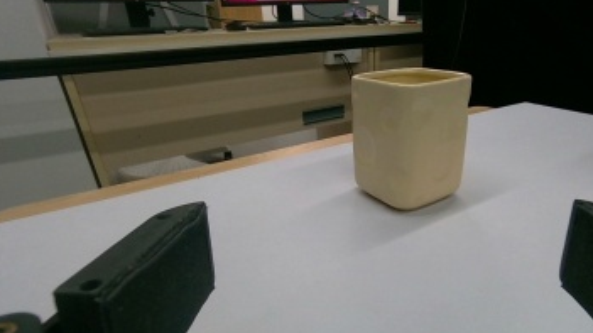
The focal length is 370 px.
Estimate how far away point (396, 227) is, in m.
0.302
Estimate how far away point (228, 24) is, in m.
1.455
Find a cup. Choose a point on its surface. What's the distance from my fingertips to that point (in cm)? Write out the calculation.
Where the fingertips would meet: pixel (378, 217), depth ≈ 11.4 cm
Cup: pixel (409, 102), depth ≈ 27.5 cm
Ahead = object depth − fingertip depth = 27.5 − 11.4 = 16.1 cm
Right of the fingertips ≈ 3.7 cm
Down from the fingertips ≈ -7.5 cm
Distance = √(ahead² + right² + down²) = √(16.1² + 3.7² + (-7.5)²) = 18.1 cm
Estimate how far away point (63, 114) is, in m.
1.128
